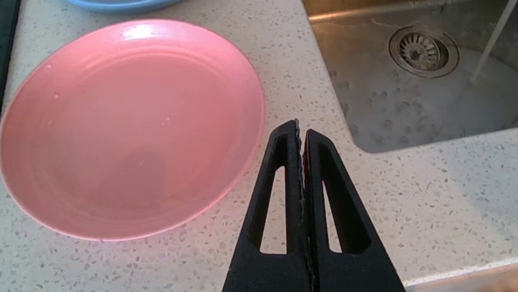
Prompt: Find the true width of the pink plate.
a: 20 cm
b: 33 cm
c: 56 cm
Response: a

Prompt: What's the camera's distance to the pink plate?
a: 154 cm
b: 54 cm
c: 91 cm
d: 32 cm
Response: d

